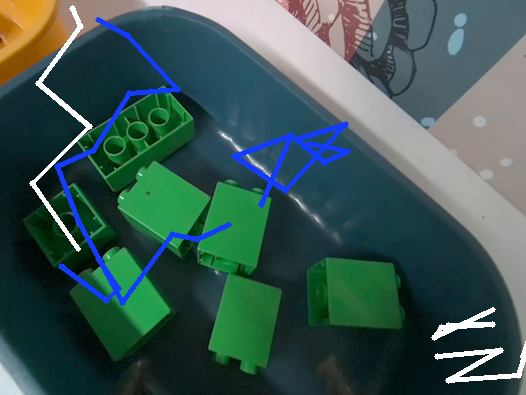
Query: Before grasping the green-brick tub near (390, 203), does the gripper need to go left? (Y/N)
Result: N
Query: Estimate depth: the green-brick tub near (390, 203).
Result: approx. 0.156 metres
